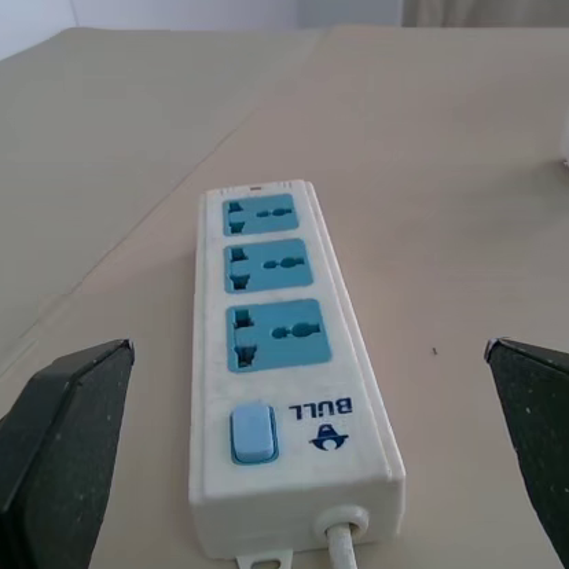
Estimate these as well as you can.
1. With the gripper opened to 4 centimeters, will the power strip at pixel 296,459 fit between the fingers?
No
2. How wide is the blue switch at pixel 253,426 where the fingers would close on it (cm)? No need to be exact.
Something like 1 centimeter.
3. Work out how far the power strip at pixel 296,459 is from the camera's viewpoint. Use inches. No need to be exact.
The power strip at pixel 296,459 sits about 6 inches away.
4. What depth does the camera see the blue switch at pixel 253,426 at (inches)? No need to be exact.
The camera is 6 inches from the blue switch at pixel 253,426.
